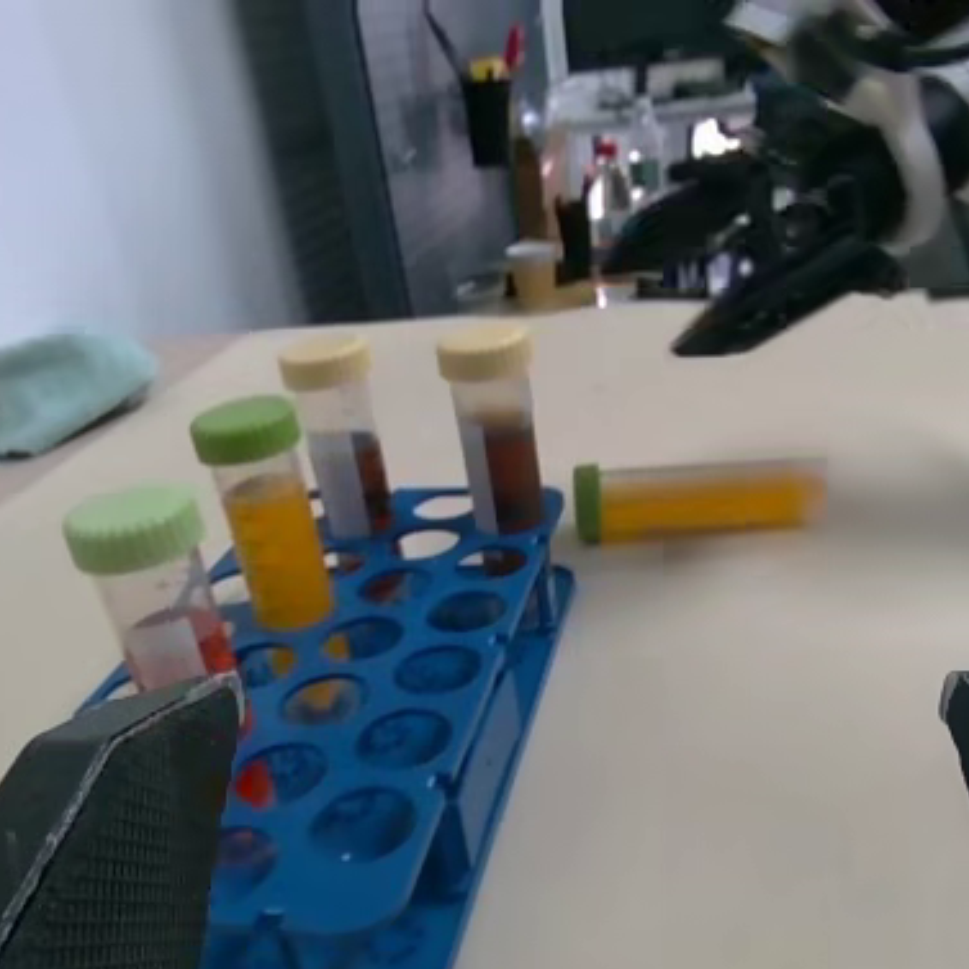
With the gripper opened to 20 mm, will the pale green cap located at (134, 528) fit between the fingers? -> No.
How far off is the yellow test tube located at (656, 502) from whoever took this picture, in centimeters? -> Roughly 45.4 cm from the viewpoint.
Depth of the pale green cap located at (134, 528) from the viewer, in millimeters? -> Roughly 251 mm.
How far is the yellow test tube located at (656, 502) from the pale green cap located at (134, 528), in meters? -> approx 0.262 m
